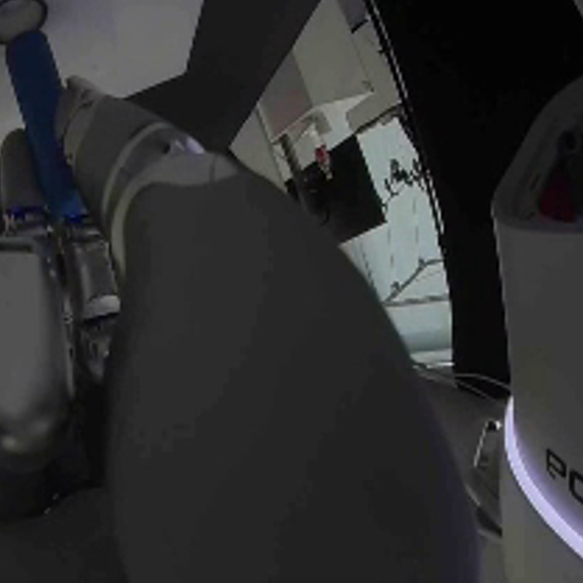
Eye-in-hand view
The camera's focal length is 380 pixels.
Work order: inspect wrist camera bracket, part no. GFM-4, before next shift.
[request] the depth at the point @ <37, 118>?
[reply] 4.1 inches
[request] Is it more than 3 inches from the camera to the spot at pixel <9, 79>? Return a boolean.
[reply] true
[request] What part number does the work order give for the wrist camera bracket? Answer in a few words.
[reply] GFM-4
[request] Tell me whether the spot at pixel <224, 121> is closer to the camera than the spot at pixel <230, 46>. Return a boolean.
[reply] false
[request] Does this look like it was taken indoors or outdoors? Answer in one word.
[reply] Indoors
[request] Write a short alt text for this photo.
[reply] Dim, tilted close-up of robotic equipment
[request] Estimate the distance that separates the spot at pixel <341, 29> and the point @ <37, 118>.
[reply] 66.3 inches
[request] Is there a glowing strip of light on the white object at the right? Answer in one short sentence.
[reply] Yes, a pale glowing strip curves around it.
